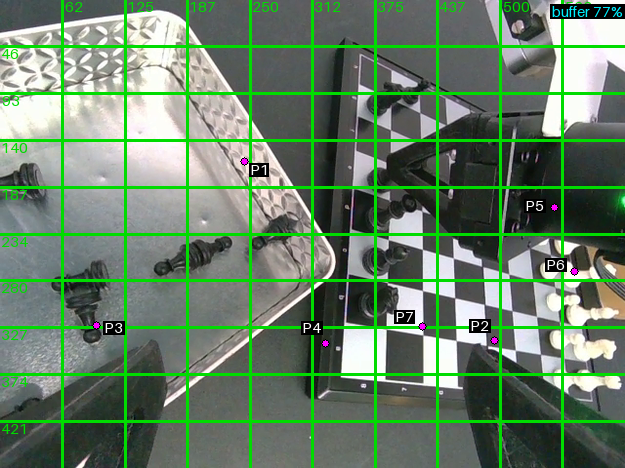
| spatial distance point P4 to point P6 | 27.0 centimeters |
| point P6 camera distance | 35.7 centimeters |
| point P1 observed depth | 23.9 centimeters |
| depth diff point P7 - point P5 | 9.6 centimeters |
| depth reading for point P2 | 29.9 centimeters |
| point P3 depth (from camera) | 18.6 centimeters |
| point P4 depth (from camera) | 23.6 centimeters |
